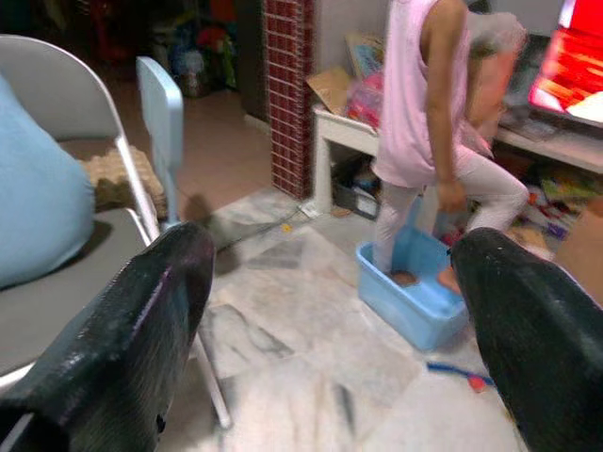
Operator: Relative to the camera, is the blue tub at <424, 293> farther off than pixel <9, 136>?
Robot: yes
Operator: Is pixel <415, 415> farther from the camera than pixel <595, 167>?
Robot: no
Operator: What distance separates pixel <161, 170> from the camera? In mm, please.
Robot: 917 millimeters, roughly.
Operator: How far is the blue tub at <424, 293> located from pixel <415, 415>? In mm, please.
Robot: Somewhere around 356 millimeters.
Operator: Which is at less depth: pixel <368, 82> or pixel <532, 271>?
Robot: I'd say pixel <532, 271>.
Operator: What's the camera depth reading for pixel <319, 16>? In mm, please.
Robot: Maybe 1155 millimeters.
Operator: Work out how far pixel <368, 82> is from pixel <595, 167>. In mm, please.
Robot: 745 millimeters
